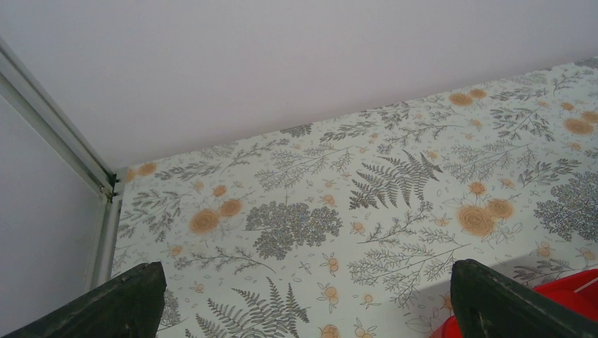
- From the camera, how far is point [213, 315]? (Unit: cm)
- 34.2 centimetres
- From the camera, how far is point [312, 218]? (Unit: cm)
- 41.7 centimetres
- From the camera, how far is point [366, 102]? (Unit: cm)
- 56.5 centimetres
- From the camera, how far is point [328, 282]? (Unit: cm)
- 35.6 centimetres
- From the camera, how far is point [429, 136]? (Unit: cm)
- 50.4 centimetres
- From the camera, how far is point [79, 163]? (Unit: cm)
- 46.4 centimetres
